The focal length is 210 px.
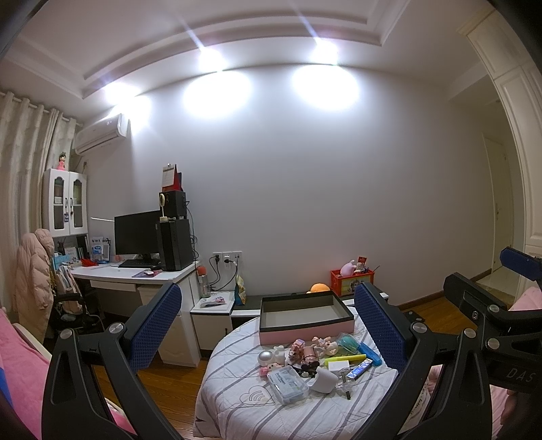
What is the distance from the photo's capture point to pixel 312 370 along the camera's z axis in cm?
38.3

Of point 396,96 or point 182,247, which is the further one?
point 396,96

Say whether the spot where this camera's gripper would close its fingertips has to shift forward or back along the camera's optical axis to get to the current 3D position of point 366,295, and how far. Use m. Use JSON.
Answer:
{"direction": "back", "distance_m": 0.037}

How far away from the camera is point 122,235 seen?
1568 mm

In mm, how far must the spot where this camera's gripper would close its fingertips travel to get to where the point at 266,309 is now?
681

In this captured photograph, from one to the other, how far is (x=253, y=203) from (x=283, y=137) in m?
0.62

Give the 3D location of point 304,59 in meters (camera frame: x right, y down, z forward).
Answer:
(0.380, -1.633, 1.586)

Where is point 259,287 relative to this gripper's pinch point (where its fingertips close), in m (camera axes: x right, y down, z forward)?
(-0.053, 0.510, 1.583)

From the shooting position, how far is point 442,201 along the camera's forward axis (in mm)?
1647

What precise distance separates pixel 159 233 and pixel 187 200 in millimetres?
445

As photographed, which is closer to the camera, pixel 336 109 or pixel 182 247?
pixel 182 247

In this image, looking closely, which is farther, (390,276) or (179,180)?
(390,276)

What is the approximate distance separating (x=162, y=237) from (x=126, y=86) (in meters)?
1.73

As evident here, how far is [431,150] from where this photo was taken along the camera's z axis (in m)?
1.64

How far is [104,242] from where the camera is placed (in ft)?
5.69

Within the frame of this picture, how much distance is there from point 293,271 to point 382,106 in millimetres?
1867

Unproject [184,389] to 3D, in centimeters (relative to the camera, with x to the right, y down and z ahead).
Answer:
(-53.6, 109.6, 96.5)

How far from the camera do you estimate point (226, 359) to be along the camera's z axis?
1.498 ft

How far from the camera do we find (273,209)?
5.557 feet

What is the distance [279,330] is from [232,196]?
1.32 m

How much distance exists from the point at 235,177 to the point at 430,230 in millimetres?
1999

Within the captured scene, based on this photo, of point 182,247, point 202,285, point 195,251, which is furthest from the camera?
point 195,251

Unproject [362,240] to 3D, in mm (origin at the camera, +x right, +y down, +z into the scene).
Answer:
(841, 151, 1684)

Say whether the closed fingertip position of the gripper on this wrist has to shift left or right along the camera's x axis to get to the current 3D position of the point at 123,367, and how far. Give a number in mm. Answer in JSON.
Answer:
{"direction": "left", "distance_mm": 48}

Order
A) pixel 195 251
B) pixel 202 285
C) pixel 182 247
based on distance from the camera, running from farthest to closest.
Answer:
1. pixel 195 251
2. pixel 202 285
3. pixel 182 247

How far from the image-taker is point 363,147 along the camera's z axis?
5.456 ft

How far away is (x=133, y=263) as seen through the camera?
5.068ft
